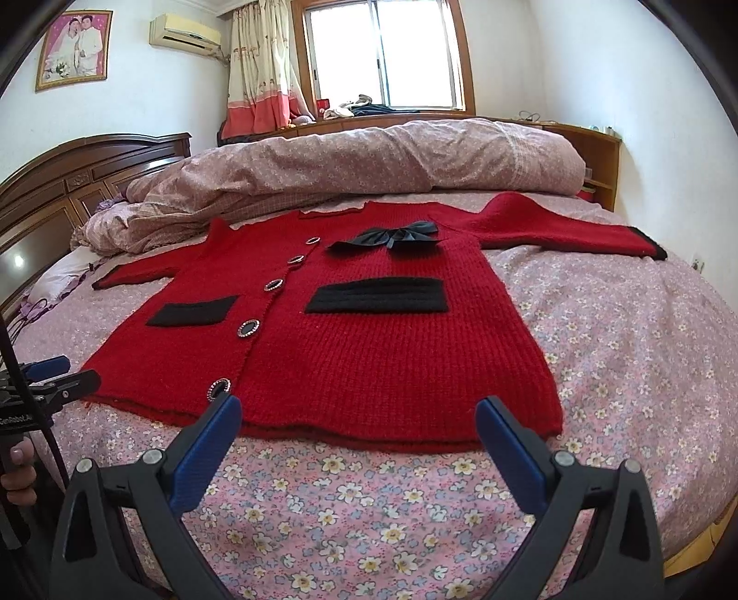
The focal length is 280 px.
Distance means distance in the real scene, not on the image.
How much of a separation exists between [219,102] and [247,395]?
2879 mm

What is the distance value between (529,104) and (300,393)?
2.77m

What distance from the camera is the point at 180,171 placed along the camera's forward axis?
23.12 inches

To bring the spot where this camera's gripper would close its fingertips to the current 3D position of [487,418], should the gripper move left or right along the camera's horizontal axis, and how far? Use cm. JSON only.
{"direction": "right", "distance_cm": 4.8}

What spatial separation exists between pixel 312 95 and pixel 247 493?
2.93 metres

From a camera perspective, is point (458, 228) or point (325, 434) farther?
point (458, 228)

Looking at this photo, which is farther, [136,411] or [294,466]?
[136,411]

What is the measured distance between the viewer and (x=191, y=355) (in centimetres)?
20.8

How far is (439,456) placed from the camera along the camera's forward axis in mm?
136

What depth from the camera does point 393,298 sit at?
9.21 inches

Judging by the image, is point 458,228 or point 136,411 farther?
point 458,228

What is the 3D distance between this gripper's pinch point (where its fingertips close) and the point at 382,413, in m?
0.03

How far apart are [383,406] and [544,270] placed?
24.1 cm

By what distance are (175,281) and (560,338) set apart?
0.45 metres

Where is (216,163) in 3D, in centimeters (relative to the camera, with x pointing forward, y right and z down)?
(56.9, -35.1, -37.7)

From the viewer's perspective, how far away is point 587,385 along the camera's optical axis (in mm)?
141

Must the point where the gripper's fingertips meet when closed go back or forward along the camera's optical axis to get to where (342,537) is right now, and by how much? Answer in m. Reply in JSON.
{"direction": "back", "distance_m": 0.026}

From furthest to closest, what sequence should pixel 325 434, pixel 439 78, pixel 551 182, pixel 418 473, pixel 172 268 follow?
pixel 439 78, pixel 551 182, pixel 172 268, pixel 325 434, pixel 418 473

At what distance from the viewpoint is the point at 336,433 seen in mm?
146

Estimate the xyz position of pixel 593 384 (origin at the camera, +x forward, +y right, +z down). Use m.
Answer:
(0.139, 0.162, 0.047)

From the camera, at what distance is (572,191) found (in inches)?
22.13

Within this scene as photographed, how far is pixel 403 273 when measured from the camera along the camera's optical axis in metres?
0.27

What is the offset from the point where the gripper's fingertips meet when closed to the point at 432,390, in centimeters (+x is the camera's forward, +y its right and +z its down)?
(2.7, 4.3, 0.7)

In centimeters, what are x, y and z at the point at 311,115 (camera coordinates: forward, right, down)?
(210.4, -42.1, -183.4)

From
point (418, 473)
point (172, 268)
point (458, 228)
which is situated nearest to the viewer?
point (418, 473)

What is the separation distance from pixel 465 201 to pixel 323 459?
536mm

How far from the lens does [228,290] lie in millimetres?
297
